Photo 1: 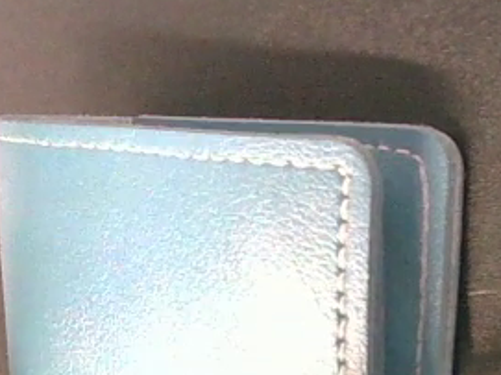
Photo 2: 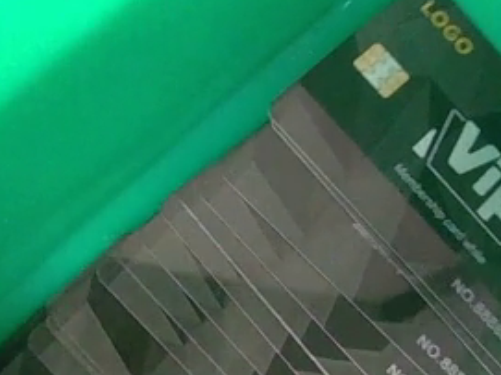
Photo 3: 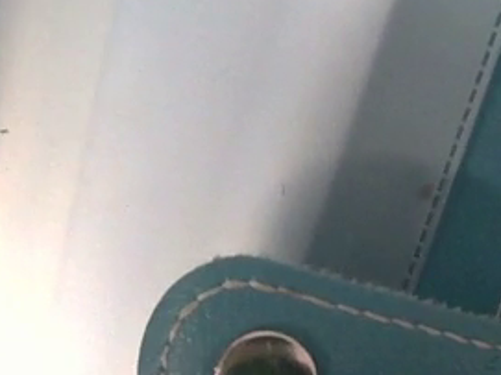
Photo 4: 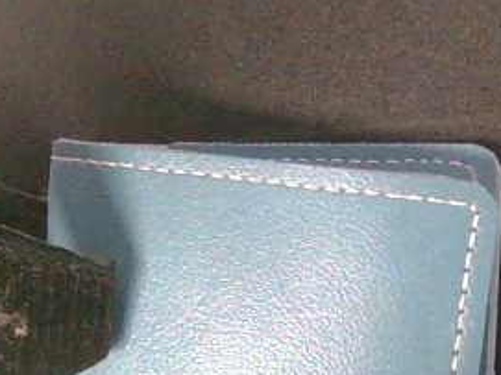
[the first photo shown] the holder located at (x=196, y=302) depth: 99 mm
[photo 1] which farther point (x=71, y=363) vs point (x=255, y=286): Point (x=71, y=363)
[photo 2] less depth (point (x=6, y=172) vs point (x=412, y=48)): Point (x=6, y=172)
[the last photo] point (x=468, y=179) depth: 101 mm
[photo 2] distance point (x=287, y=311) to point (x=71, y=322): 45 mm
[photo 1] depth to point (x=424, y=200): 84 mm
